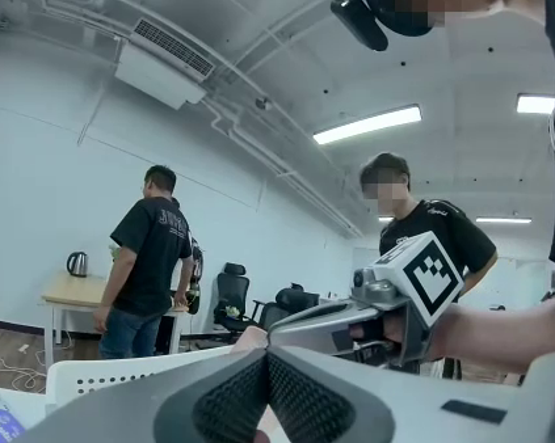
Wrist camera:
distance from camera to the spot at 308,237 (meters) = 4.506
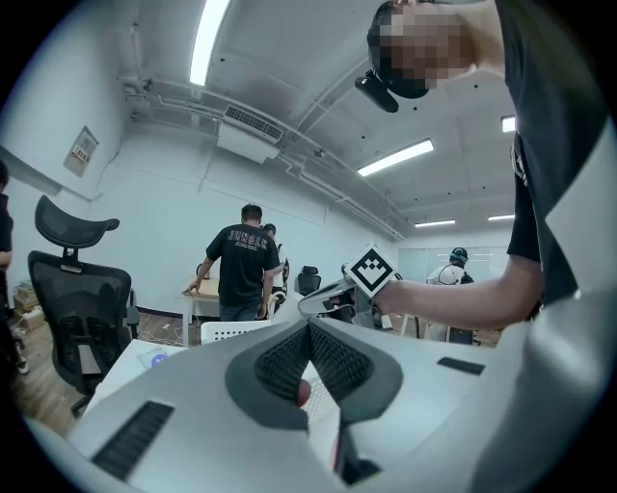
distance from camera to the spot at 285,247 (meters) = 2.876
